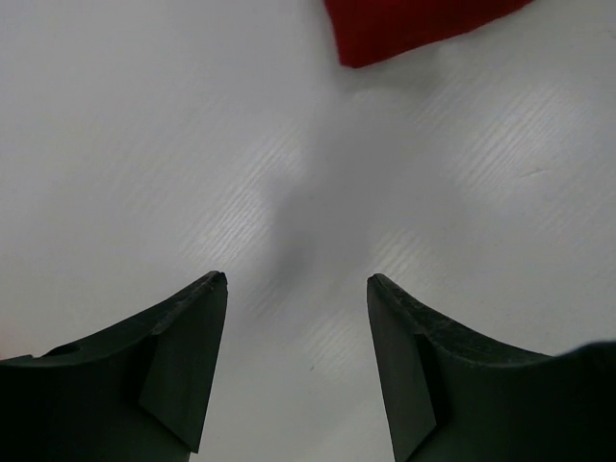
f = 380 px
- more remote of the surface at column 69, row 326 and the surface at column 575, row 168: surface at column 69, row 326
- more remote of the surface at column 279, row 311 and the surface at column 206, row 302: surface at column 279, row 311
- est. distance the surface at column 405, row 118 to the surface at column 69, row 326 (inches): 9.0
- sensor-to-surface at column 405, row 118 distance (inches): 7.6
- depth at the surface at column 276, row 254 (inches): 8.3
